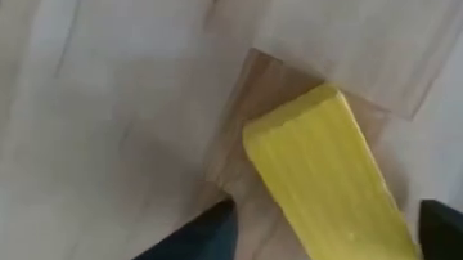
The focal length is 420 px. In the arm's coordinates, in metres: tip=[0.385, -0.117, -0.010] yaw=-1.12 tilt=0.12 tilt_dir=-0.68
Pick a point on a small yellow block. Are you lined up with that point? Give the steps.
Small yellow block: at (346, 216)
Spot straight below the gripper: (332, 217)
Offset right in the picture ≈ -0.001 m
Offset up in the picture ≈ 0.009 m
Picture right, in the arm's axes = (cos(yaw), sin(yaw)) = (cos(-1.12), sin(-1.12)) = (0.436, -0.900)
Picture up, in the arm's axes = (-sin(yaw), cos(yaw)) = (0.900, 0.436)
Move = offset right × picture right + offset up × picture up = -0.001 × (0.436, -0.900) + 0.009 × (0.900, 0.436) = (0.008, 0.005) m
Goal = tip + move = (0.385, -0.117) + (0.008, 0.005) = (0.393, -0.112) m
Length of the move = √(0.008² + 0.005²) = 0.009 m
Lined up (within 0.02 m)? 0.009 < 0.02, so yes
